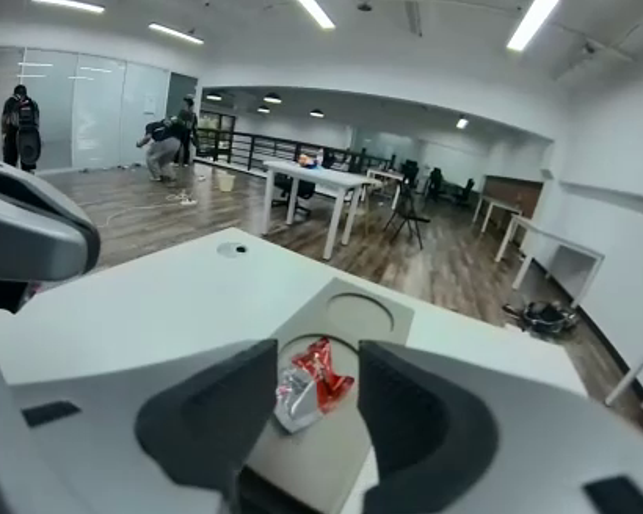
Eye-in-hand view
pixel (240, 165)/pixel (245, 198) closer to camera: Pixel (245, 198).
pixel (174, 215) z-depth: 2.39 meters.
Euclidean the packet at (314, 386)–pixel (140, 52): 6.44 meters.
